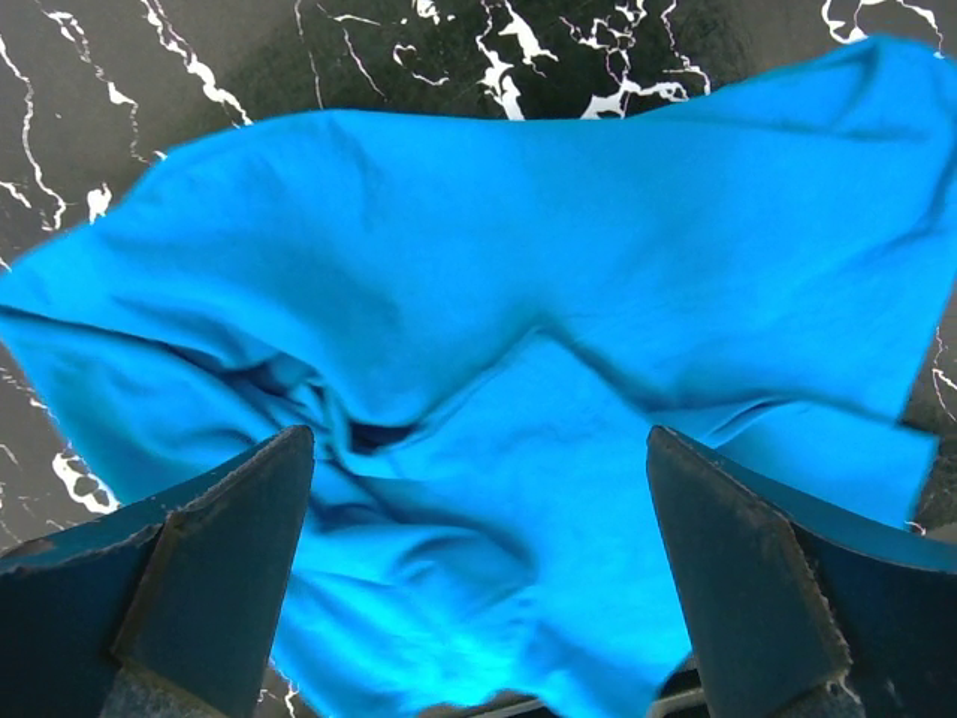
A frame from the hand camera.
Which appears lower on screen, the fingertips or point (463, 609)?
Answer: Point (463, 609).
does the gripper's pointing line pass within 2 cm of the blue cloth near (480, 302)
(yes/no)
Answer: No.
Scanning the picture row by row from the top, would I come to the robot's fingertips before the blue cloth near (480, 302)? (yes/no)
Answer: No.
